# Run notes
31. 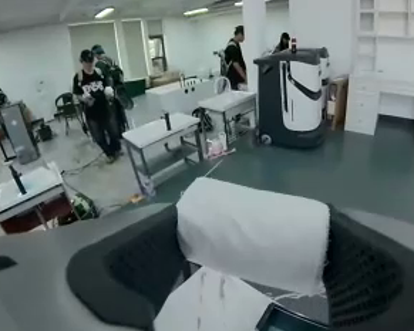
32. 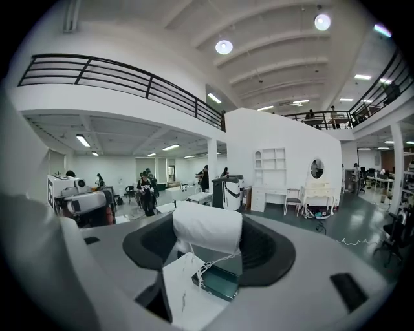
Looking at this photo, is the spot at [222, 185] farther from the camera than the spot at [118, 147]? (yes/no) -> No.
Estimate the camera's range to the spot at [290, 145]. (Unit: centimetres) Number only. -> 236
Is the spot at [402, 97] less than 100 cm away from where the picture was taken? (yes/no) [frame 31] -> No.
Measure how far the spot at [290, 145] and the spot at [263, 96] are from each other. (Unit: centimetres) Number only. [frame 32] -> 515
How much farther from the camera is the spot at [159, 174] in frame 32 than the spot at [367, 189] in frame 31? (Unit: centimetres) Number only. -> 522
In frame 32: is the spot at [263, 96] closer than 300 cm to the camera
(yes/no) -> No.
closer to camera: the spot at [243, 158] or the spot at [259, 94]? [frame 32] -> spot at [243, 158]
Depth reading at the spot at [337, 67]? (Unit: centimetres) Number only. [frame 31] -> 245
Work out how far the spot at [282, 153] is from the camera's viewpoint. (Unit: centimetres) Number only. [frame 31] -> 228
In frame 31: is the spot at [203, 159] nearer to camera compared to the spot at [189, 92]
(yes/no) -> Yes.
